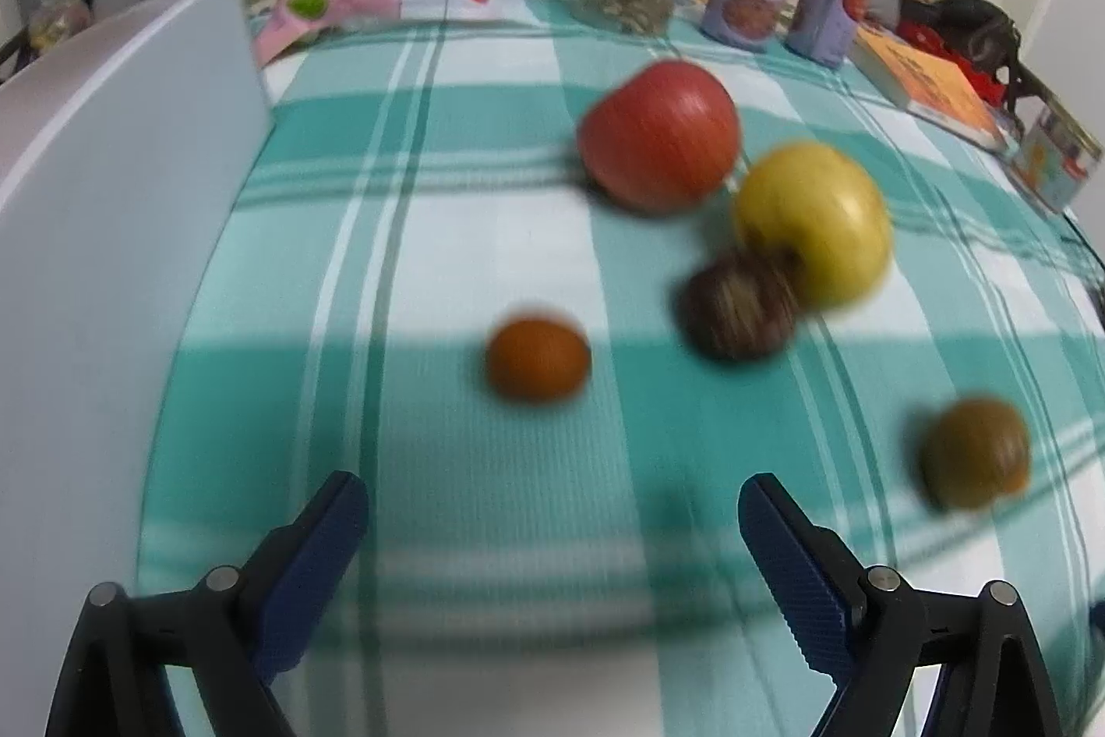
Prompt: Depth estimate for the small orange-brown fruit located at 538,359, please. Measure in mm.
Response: 131 millimetres.

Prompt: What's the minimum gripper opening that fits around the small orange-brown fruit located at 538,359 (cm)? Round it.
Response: 3 centimetres.

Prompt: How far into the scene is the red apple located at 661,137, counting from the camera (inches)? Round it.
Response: 6 inches.

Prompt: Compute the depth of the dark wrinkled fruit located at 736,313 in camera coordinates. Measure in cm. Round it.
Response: 15 centimetres.

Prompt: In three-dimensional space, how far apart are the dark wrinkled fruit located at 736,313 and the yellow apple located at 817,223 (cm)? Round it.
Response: 4 centimetres.

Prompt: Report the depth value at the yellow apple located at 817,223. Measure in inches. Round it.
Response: 6 inches.

